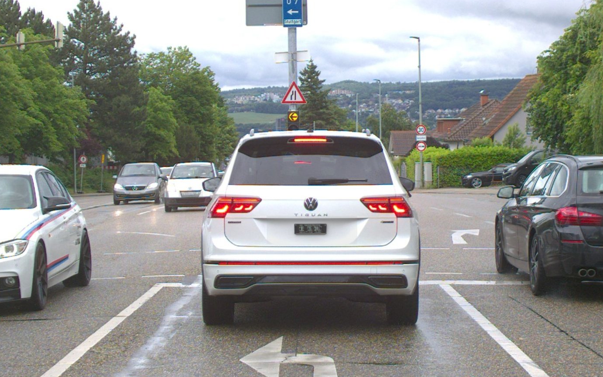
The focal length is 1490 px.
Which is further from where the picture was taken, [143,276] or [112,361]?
[143,276]

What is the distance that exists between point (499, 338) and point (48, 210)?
5515 mm

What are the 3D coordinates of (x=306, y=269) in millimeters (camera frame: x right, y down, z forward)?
(39, 626, 11630)

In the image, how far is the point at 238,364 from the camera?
10.4m

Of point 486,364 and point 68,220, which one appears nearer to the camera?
point 486,364

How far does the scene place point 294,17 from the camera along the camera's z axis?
47.7 meters

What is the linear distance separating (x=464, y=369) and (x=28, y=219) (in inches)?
238

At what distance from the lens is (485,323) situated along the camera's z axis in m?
13.1

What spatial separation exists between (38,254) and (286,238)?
367cm

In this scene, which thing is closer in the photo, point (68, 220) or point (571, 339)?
point (571, 339)

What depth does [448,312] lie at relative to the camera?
45.2ft

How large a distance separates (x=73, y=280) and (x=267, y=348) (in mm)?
5077

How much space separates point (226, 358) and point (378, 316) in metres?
1.41

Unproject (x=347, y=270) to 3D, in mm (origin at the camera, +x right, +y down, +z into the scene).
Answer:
(358, 629, 11630)

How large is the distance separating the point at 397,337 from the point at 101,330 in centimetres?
247

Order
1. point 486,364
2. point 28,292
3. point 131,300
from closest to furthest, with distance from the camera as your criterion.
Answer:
point 486,364
point 28,292
point 131,300

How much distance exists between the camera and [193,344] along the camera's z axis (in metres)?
11.7

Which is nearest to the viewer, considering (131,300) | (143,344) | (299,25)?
(143,344)

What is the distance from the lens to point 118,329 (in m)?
12.6

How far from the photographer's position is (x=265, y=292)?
11720 millimetres

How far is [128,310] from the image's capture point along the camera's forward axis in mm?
14365

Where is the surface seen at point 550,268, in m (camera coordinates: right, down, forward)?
(2.54, 0.81, 15.21)

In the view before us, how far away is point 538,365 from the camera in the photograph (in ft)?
34.3
